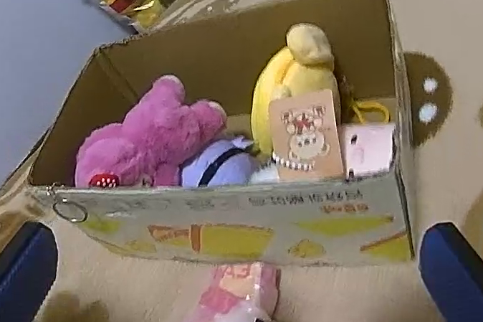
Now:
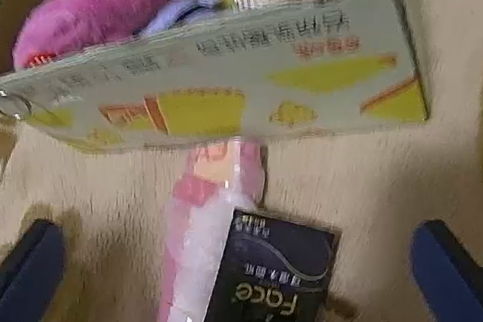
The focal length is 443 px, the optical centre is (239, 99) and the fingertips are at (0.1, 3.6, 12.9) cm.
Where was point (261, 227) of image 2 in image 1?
out of view
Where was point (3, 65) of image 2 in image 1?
[66, 176]
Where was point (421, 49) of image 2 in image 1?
[413, 207]
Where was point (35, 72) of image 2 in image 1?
[103, 192]
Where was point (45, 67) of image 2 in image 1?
[113, 189]
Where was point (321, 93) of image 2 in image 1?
[333, 236]
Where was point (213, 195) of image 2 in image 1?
[236, 306]
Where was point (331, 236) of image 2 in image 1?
out of view
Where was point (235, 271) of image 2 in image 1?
out of view
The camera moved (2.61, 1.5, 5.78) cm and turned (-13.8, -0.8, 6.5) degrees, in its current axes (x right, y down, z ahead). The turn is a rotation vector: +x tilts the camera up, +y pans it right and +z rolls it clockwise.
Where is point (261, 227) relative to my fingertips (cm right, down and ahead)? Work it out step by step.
Same point in image 1: out of view, so can't triangulate
Estimated depth ≈ 18.8 cm
Right of the camera ≈ 1.0 cm
Down from the camera ≈ 5.6 cm
Offset = (right, down, depth) - fingertips = (1.0, 5.6, 18.8) - (0.1, 3.6, 12.9) = (0.9, 2.0, 5.9) cm
Between the fingers? no
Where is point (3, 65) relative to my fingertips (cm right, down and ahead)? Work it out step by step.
Same point in image 1: (66, 176)
Lens distortion: too large to triangulate
Estimated depth ≈ 26.2 cm
Right of the camera ≈ -15.5 cm
Down from the camera ≈ -2.2 cm
Offset = (right, down, depth) - fingertips = (-15.5, -2.2, 26.2) - (0.1, 3.6, 12.9) = (-15.6, -5.8, 13.3) cm
Between the fingers? no
